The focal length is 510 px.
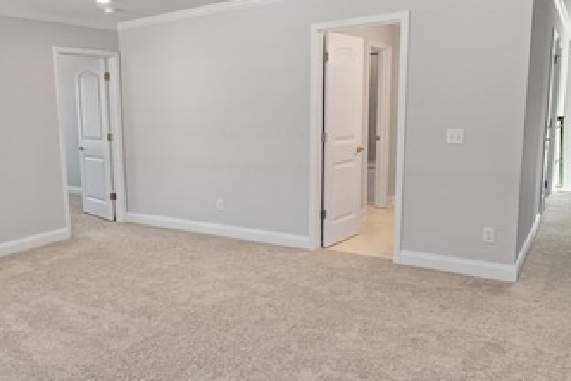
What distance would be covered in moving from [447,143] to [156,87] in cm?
317

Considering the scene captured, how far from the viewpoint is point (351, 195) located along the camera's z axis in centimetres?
566

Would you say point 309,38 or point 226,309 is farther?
point 309,38

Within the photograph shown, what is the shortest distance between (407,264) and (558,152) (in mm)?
5886

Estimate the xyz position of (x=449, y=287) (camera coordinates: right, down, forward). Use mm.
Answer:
(1190, 732, 4194)

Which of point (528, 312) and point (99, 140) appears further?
point (99, 140)

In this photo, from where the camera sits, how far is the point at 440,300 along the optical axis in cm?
390

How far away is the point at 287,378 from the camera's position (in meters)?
2.71

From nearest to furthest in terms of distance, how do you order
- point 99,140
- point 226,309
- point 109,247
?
1. point 226,309
2. point 109,247
3. point 99,140

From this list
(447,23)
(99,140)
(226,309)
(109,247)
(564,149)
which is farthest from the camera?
(564,149)

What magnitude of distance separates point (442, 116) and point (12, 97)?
392 cm

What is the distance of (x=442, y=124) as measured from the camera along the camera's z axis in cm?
442

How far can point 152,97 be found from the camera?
5.81 metres

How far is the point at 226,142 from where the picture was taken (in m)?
5.46

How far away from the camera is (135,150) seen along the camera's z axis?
6.07 meters

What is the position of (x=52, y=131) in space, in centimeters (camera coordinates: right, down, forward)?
(-249, -63, 512)

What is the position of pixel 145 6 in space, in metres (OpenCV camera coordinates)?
(-1.42, -1.86, 5.00)

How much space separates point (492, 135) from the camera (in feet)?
14.0

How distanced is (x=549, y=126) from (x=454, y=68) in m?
3.28

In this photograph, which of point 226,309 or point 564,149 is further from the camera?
point 564,149

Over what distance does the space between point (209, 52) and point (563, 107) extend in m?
6.68

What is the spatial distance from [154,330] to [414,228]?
8.07ft

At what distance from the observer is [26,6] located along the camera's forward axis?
14.9 ft
